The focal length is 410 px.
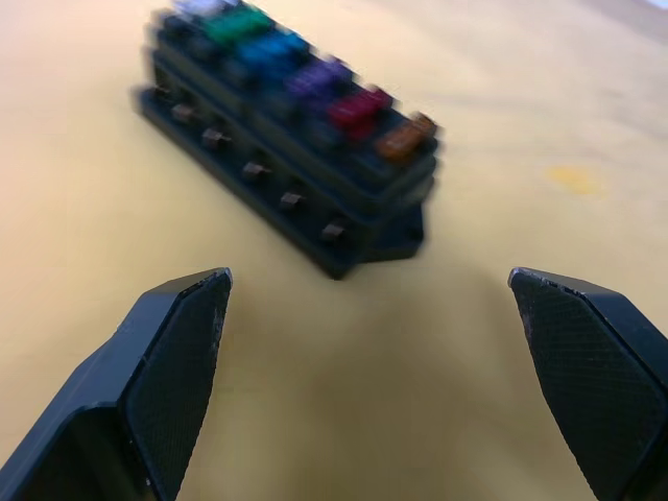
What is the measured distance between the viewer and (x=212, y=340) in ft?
0.287

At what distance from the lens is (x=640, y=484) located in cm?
6.1

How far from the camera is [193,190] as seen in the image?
14.4 centimetres

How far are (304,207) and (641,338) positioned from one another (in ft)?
0.298

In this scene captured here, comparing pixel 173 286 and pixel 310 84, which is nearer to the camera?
pixel 173 286

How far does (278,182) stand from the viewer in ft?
0.434

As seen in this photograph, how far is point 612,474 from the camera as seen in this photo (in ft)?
0.218

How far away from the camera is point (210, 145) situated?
0.139 metres

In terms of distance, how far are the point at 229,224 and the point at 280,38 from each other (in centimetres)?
6.3

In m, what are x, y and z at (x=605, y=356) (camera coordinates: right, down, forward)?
(0.046, 0.019, 0.068)

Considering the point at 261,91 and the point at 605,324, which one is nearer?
the point at 605,324

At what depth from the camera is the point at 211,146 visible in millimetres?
139

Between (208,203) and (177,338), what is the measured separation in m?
0.080

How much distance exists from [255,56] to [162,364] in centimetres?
9.9

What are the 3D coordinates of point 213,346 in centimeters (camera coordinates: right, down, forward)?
(-2.6, 2.1, 8.8)

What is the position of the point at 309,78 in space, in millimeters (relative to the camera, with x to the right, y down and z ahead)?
(-7, -49, 121)

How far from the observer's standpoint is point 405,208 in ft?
0.415

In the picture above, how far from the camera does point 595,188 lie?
0.585 feet

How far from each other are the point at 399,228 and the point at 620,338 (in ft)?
0.240

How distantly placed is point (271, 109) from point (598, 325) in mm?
98
